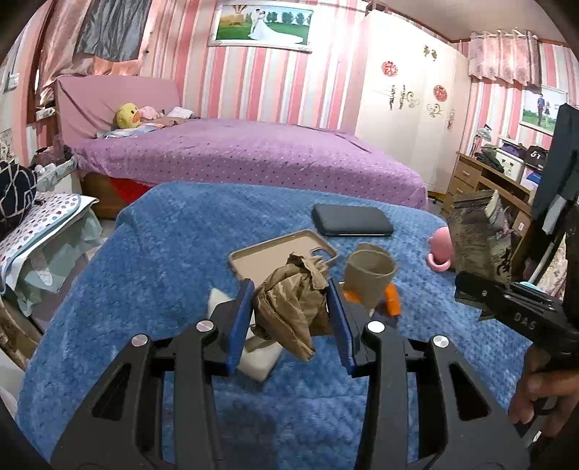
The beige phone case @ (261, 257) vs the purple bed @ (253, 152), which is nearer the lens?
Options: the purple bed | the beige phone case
the beige phone case
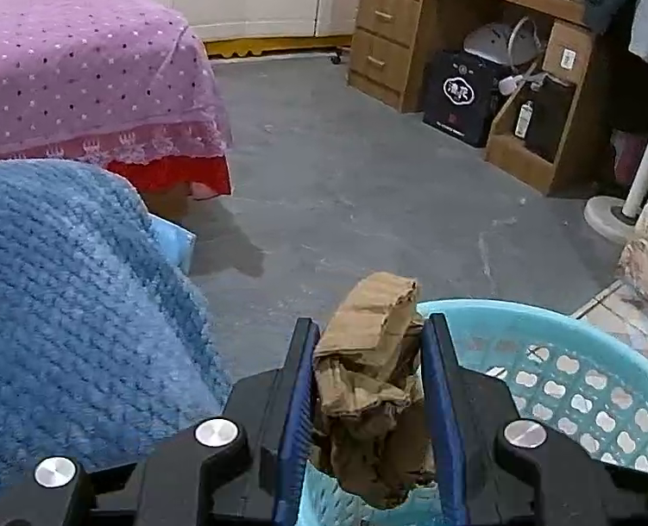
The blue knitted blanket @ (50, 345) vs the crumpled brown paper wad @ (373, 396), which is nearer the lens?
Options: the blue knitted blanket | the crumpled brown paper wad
the crumpled brown paper wad
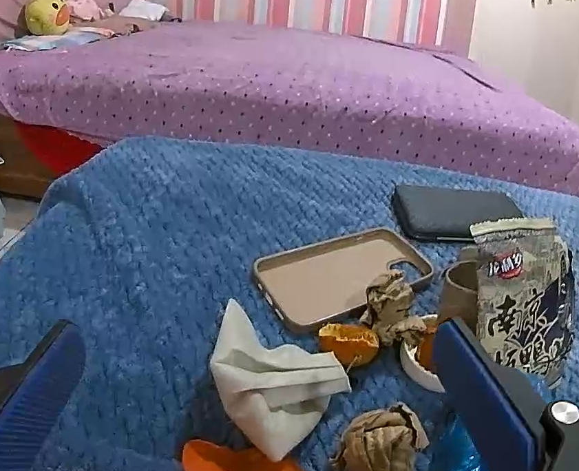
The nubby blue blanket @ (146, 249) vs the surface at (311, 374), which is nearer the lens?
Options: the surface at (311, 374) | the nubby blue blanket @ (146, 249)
the surface at (311, 374)
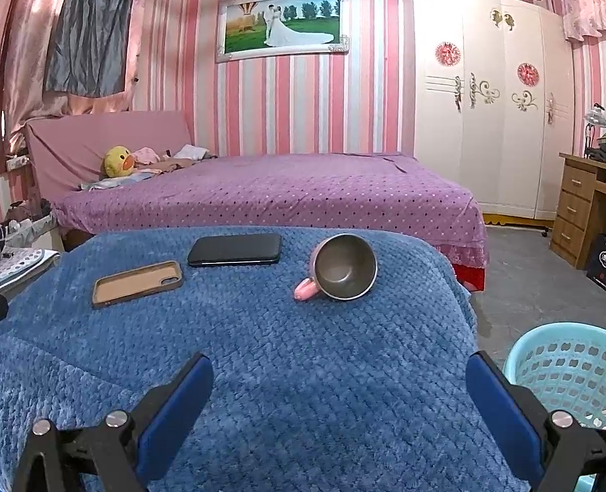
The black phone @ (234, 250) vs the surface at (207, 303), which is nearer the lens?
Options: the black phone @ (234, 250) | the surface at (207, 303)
the surface at (207, 303)
